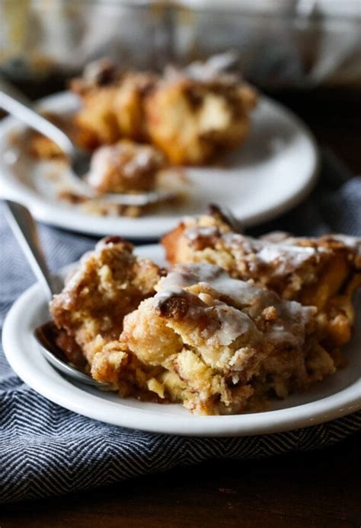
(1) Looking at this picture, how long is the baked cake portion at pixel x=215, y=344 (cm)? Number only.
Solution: 9.2
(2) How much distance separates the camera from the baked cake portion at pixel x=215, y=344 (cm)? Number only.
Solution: 47.1
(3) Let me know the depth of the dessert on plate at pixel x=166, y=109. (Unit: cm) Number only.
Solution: 76.1
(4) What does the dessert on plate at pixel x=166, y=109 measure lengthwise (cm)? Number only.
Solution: 10.8
